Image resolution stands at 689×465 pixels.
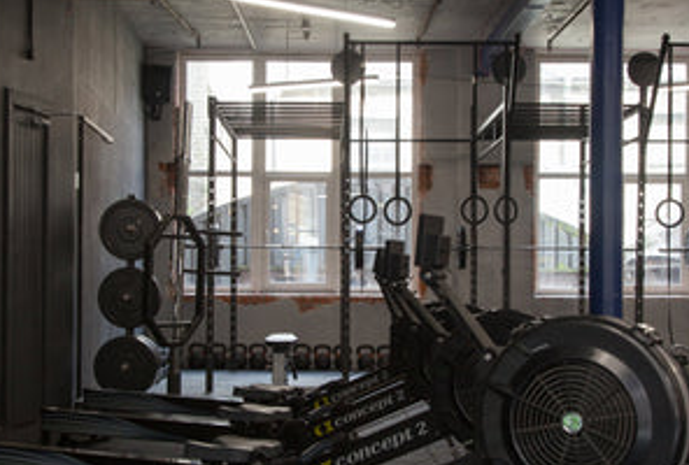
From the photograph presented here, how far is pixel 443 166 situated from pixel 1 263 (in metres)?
7.31

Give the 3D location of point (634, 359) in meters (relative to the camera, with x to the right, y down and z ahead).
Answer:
(0.75, 0.33, 2.46)

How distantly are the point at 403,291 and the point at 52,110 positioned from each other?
4.32 m

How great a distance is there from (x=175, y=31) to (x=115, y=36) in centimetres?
140

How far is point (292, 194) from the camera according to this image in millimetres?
13228

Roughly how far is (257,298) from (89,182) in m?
3.84

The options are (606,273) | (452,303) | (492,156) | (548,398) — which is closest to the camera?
(548,398)

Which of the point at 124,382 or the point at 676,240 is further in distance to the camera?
the point at 676,240

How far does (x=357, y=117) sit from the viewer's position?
12.9 meters

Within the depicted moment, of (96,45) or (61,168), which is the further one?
(96,45)

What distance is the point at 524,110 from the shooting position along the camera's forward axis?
1008cm

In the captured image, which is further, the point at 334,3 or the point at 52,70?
the point at 334,3

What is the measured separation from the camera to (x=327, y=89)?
43.0 ft

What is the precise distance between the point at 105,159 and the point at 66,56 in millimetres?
2391

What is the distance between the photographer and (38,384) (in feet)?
23.7

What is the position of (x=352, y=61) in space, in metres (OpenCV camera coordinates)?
(0.08, -1.71, 9.64)

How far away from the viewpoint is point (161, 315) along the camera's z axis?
11325 millimetres

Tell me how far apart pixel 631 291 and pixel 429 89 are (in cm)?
390

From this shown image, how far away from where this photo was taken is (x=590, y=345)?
99.1 inches

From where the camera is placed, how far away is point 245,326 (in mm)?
12657

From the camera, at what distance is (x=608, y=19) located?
7.10 m

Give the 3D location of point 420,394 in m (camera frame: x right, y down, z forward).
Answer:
(0.35, 0.75, 4.40)

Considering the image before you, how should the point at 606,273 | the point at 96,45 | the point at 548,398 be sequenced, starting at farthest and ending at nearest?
the point at 96,45
the point at 606,273
the point at 548,398
